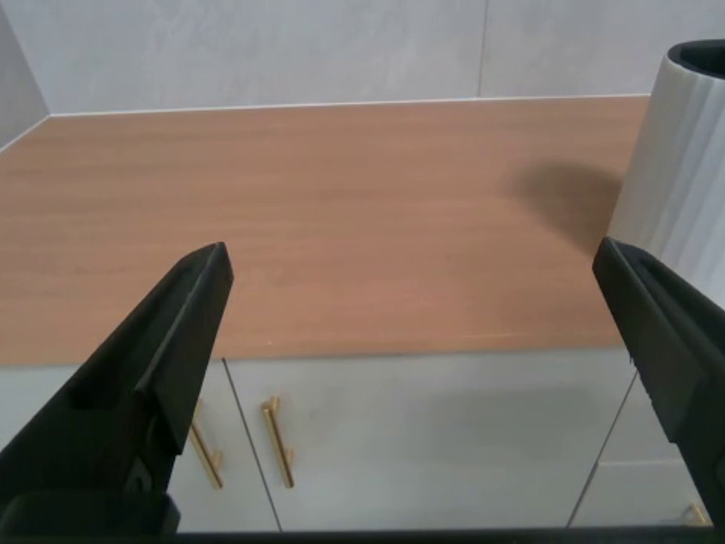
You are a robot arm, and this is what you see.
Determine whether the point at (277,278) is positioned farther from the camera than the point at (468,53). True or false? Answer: false
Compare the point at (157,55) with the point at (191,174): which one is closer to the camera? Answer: The point at (191,174) sits closer.
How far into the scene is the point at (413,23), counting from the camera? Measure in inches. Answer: About 29.9 inches from the camera.
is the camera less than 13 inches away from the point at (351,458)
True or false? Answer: false
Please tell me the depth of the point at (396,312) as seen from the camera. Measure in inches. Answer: Depth: 16.0 inches.
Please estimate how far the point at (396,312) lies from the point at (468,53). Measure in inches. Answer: roughly 22.0 inches
